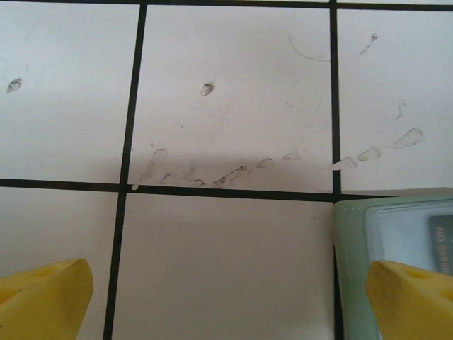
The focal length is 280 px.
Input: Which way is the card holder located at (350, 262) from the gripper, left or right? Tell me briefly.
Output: To line up with the card holder located at (350, 262), the gripper must shift right.
